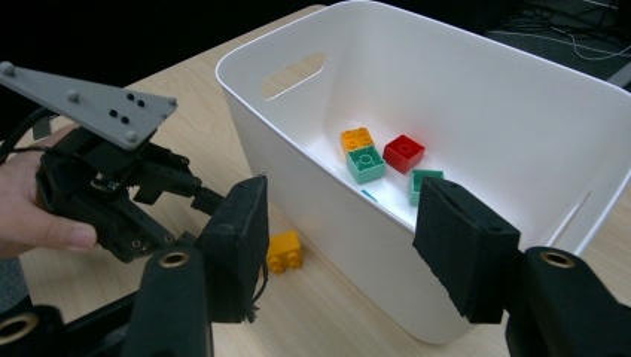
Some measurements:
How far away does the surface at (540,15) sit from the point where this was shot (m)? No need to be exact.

around 1.87 m

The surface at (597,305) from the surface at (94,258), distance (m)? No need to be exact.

around 0.37 m

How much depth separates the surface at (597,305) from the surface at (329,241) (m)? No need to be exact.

around 0.20 m

